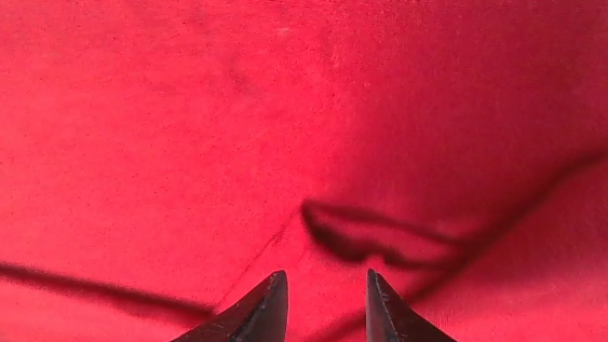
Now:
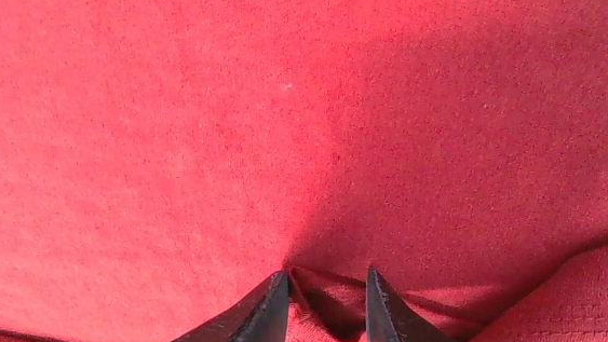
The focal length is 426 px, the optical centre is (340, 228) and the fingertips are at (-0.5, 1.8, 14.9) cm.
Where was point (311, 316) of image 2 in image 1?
[319, 250]
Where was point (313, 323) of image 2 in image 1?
[322, 256]
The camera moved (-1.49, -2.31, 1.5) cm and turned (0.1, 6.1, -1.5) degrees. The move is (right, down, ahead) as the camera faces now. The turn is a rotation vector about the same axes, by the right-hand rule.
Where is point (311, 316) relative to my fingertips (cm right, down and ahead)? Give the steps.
Match in image 1: (319, 250)
Lens distortion: small
With the camera's turn undone = (319, 250) rotated by (-0.1, -6.1, 1.5) degrees = (273, 250)
Disparity in y = 250 - 316 = -66 px
Pixels from centre = 250 - 228 = 22 px
Depth = (focal length × move down - pixels from centre × move ahead) / disparity = (426 × (-2.31) - 22 × 1.5) / (-66) = (-984.06 - 33) / (-66) = -1017.06 / (-66) = 15.4 cm
Right of the camera = (x - centre x) × depth / focal length = (311 - 340) × 15.4 / 426 = -1.0 cm
Down from the camera = (y - centre y) × depth / focal length = (316 - 228) × 15.4 / 426 = 3.2 cm
Offset = (right, down, depth) - fingertips = (-1.0, 3.2, 15.4) - (-0.5, 1.8, 14.9) = (-0.5, 1.4, 0.5) cm
Between the fingers? maybe
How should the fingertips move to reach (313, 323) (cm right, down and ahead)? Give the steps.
Match in image 1: (322, 256)
Lens distortion: small
With the camera's turn undone = (322, 256) rotated by (-0.1, -6.1, 1.5) degrees = (275, 256)
Disparity in y = 256 - 323 = -67 px
Pixels from centre = 256 - 228 = 28 px
Depth = (focal length × move down - pixels from centre × move ahead) / disparity = (426 × (-2.31) - 28 × 1.5) / (-67) = (-984.06 - 42) / (-67) = -1026.06 / (-67) = 15.3 cm
Right of the camera = (x - centre x) × depth / focal length = (313 - 340) × 15.3 / 426 = -1.0 cm
Down from the camera = (y - centre y) × depth / focal length = (323 - 228) × 15.3 / 426 = 3.4 cm
Offset = (right, down, depth) - fingertips = (-1.0, 3.4, 15.3) - (-0.5, 1.8, 14.9) = (-0.5, 1.6, 0.4) cm
Between the fingers? maybe
